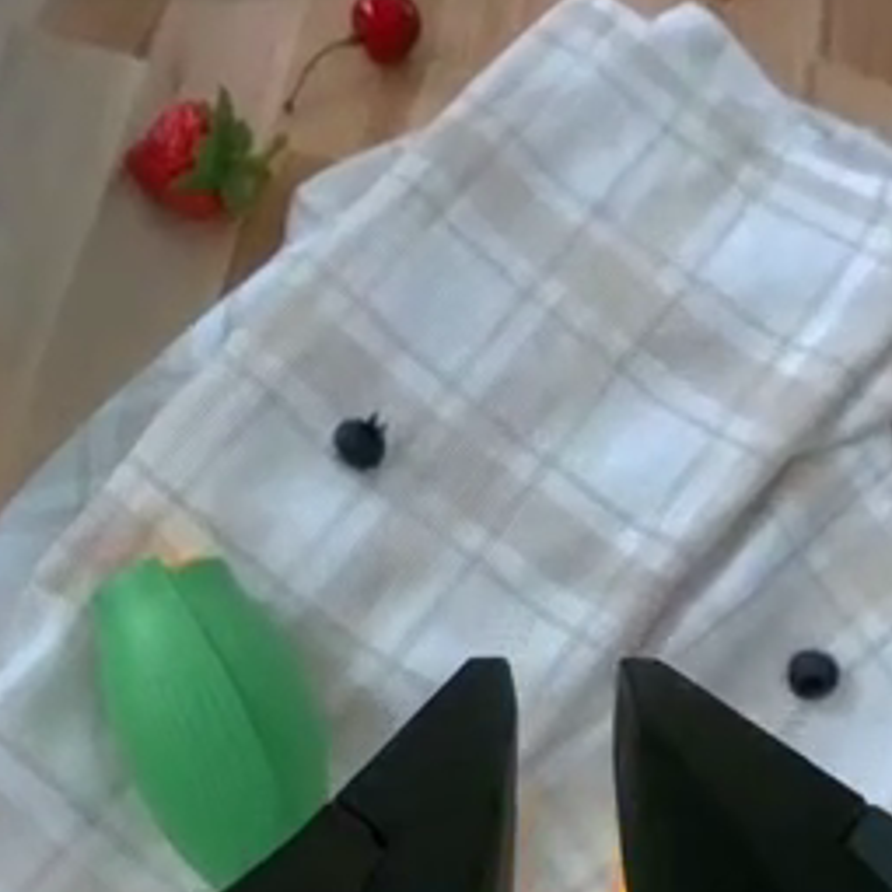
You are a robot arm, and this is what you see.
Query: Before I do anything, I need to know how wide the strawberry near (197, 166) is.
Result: about 3.5 centimeters
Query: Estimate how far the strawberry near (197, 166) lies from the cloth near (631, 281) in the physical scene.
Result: about 13.6 centimeters
